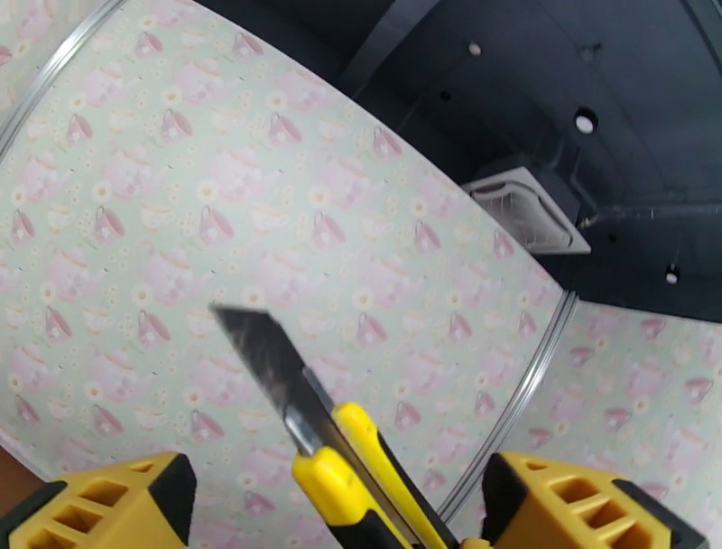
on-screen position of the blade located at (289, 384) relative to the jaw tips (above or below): above
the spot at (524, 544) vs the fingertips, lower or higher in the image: lower
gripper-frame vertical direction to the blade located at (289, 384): up
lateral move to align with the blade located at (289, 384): 1.4 cm to the left
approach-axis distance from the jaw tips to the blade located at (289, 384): 0.5 cm
